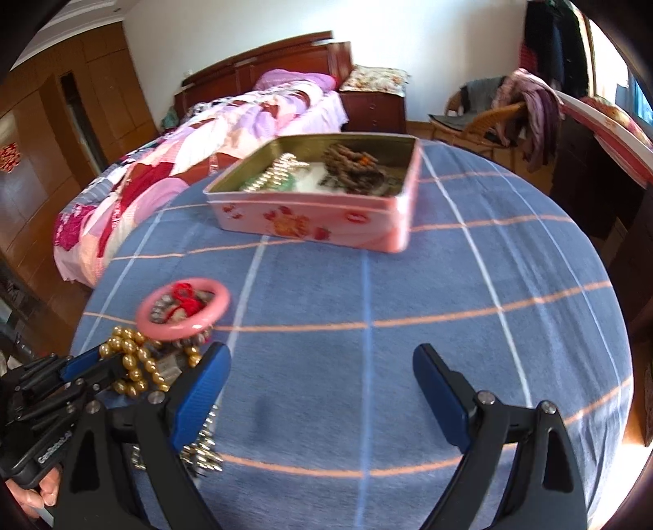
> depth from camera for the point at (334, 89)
1.670 metres
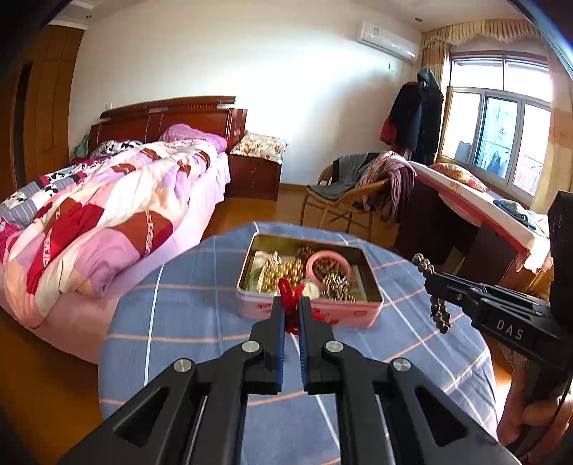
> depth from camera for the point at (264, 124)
2.193 metres
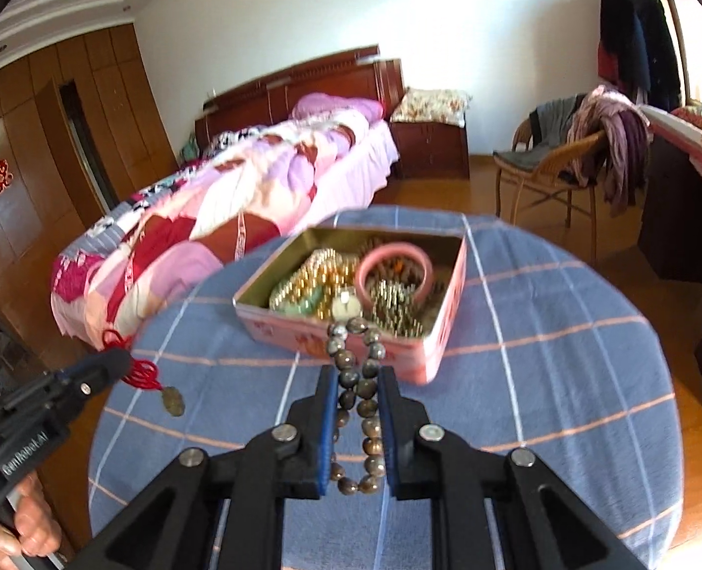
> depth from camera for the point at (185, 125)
2.756 metres
